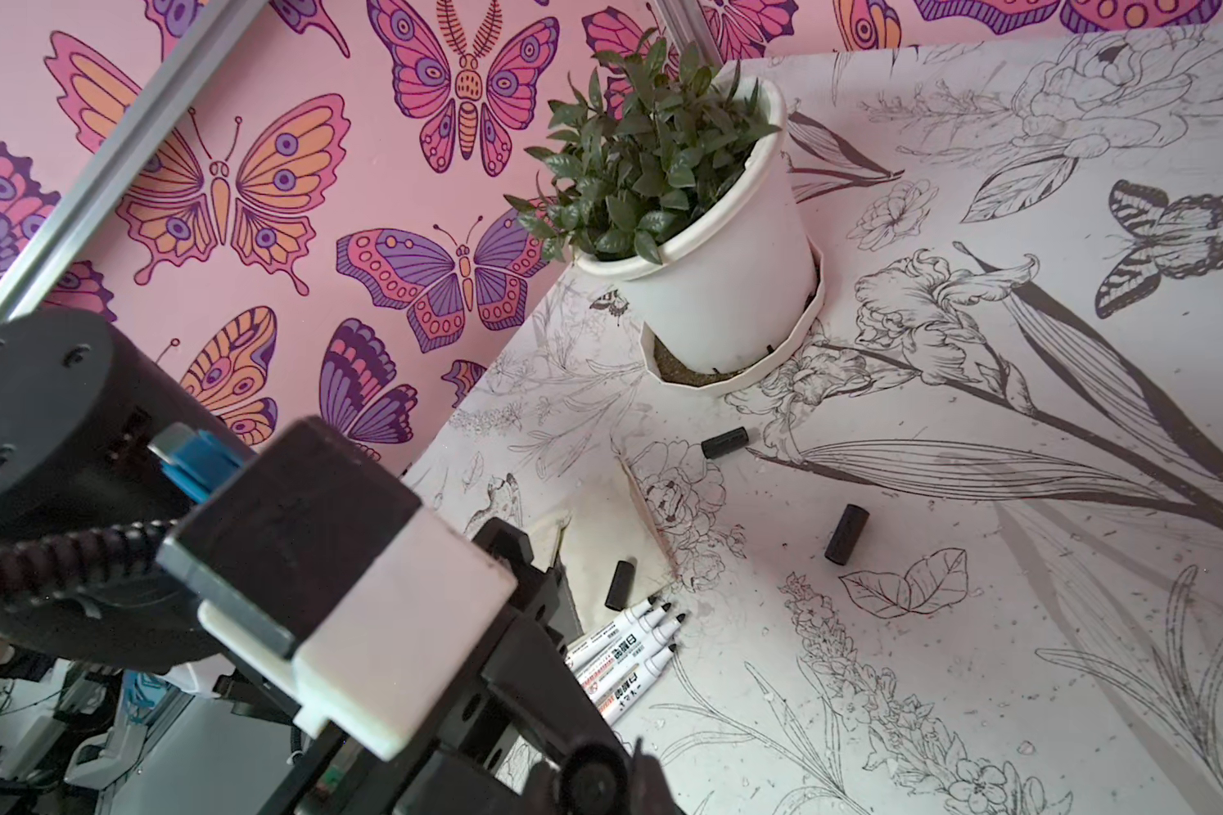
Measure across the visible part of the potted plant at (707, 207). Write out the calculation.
Actual span ≈ 21.8 cm
Opposite edges: (572, 102), (815, 292)
Apparent span = √((815 − 572)² + (292 − 102)²) = 308 px
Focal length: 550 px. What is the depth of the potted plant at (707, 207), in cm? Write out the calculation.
Depth = focal length × actual span ÷ apparent span = 550 × 21.8 ÷ 308 = 38.9 cm
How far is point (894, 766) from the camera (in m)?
0.280
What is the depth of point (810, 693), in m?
0.319
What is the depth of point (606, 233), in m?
0.367
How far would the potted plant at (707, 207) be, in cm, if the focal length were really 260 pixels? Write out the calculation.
Depth = focal length × actual span ÷ apparent span = 260 × 21.8 ÷ 308 = 18.4 cm
